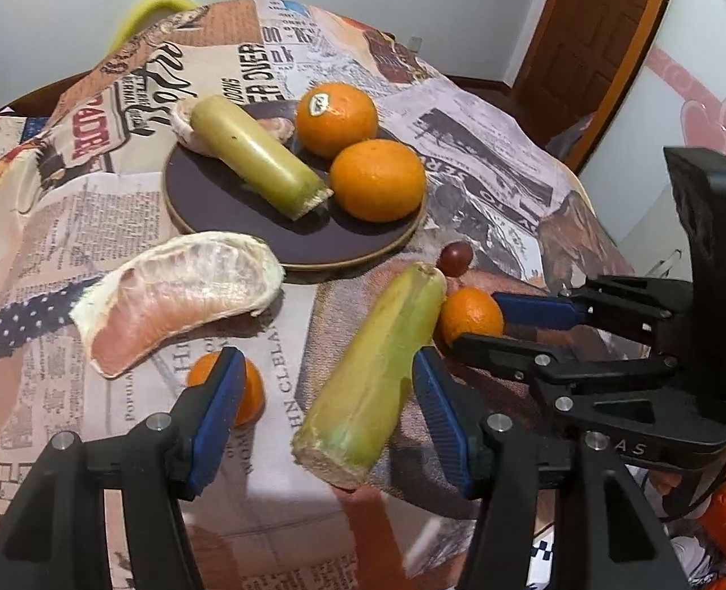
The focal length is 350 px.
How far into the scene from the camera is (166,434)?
6.9 centimetres

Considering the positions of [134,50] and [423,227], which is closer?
[423,227]

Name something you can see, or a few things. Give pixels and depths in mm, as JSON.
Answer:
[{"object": "peeled pomelo wedge", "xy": [178, 297], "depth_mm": 150}]

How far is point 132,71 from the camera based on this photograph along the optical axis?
29.3 centimetres

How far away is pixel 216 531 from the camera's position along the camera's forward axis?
113 mm

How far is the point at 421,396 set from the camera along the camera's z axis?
111 mm

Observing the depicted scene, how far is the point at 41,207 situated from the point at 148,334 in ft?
0.57

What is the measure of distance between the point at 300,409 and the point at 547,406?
0.11m

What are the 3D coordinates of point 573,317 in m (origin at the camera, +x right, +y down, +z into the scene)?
(0.114, 0.014, 0.163)

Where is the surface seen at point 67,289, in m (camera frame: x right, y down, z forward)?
(-0.170, 0.001, 0.149)

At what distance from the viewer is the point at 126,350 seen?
0.14 metres

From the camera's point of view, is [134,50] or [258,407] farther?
[134,50]

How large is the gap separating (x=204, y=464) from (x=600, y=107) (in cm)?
151.5

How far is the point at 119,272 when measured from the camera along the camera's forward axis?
14.9cm

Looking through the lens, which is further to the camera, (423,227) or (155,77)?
(155,77)

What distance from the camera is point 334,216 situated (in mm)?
235

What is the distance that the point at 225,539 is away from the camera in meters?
0.11

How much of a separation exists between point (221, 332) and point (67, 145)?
262 mm
